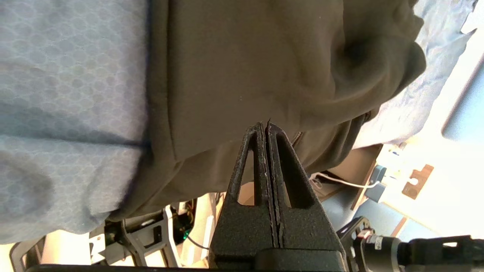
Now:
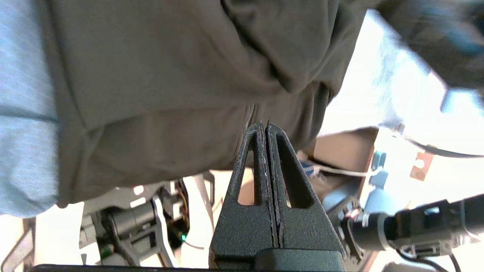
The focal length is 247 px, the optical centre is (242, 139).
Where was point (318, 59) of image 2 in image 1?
[379, 96]
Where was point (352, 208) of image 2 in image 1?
[363, 228]
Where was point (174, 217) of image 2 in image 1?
[179, 211]
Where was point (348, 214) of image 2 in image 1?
[360, 234]
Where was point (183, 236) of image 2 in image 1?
[187, 232]
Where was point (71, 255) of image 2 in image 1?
[81, 246]
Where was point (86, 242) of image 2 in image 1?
[95, 232]
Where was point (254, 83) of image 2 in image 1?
[318, 113]
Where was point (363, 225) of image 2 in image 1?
[376, 247]
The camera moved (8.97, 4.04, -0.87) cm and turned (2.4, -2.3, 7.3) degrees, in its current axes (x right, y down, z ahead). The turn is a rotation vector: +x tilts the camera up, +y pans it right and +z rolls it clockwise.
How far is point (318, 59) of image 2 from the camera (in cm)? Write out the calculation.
In image 1: (379, 96)
Lens distortion: small
Without the rotation = (379, 96) rotated by (-2.4, 2.3, -7.3) degrees = (385, 88)
Parallax in x = 385 − 318 = 67 px
Pixels from centre = 385 − 242 = 143 px
Depth = (focal length × move right − pixels from centre × move ahead) ÷ parallax = (247 × 8.97 − 143 × (-0.87)) ÷ 67 = (2215.59 − (-124.41)) ÷ 67 = 2340 ÷ 67 = 34.9 cm
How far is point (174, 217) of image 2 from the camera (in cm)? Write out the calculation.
In image 1: (179, 211)
Lens distortion: small
Without the rotation = (179, 211) rotated by (-2.4, 2.3, -7.3) degrees = (199, 229)
Parallax in x = 199 − 174 = 25 px
Pixels from centre = 199 − 242 = -43 px
Depth = (focal length × move right − pixels from centre × move ahead) ÷ parallax = (247 × 8.97 − (-43) × (-0.87)) ÷ 25 = (2215.59 − 37.41) ÷ 25 = 2178.18 ÷ 25 = 87.1 cm
